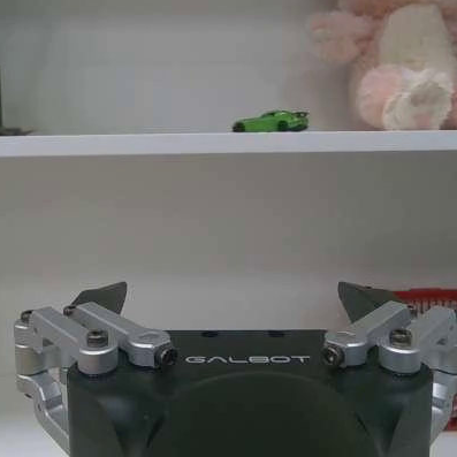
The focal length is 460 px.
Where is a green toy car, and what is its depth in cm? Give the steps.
Position in the image: (273, 122)
Endpoints: (237, 121), (307, 121)
Size in pixels = 307 - 237 = 70 px
True size ~ 7.4 cm
Depth = focal length * true size / size in pixels = 460 * 7.4 / 70 = 48.6 cm
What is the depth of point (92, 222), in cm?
64.8
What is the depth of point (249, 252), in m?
0.660
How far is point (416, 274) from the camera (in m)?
0.672
